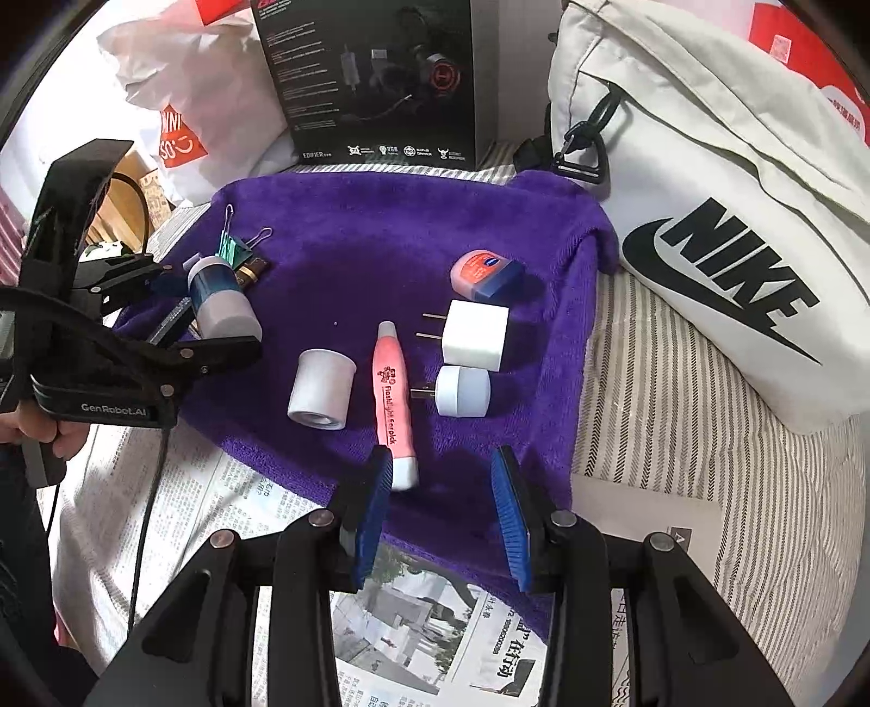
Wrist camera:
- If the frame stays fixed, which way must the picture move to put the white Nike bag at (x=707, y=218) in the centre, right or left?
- left
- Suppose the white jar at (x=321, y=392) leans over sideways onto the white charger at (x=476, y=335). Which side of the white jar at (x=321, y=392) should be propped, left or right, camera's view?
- right
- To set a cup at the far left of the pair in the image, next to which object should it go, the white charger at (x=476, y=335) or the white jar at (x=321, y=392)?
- the white jar
